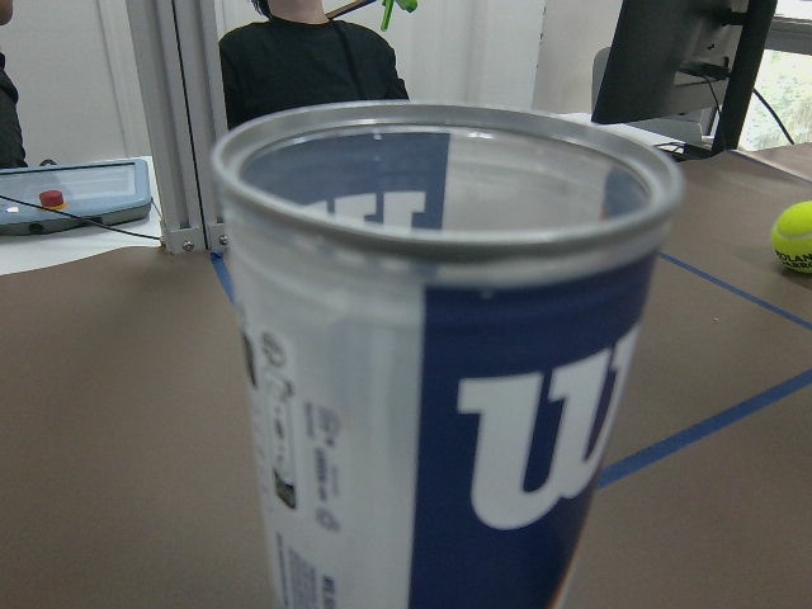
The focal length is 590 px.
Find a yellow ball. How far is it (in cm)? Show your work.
Location: (793, 225)
Edge pixels: (791, 206), (791, 269)
Size in the image = 269 − 206 = 63 px
Real size ≈ 6.0 cm
Depth = focal length × real size ÷ size in the image = 590 × 6.0 ÷ 63 = 56.2 cm
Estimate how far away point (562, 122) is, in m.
0.12
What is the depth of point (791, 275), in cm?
55.1
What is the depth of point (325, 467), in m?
0.09
